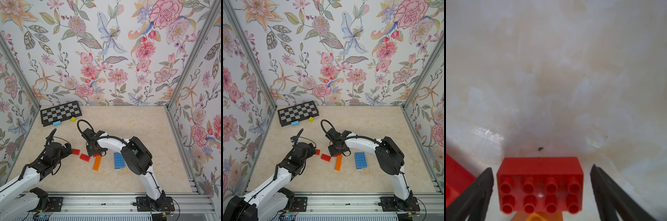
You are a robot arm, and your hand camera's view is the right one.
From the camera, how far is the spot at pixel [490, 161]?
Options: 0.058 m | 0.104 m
0.104 m
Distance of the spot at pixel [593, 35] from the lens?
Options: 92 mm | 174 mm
92 mm
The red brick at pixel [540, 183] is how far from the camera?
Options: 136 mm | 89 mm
89 mm
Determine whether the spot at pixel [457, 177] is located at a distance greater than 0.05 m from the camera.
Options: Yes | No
Yes
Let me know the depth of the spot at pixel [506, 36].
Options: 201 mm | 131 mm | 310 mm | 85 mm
85 mm
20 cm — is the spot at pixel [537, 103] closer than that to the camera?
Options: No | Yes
Yes
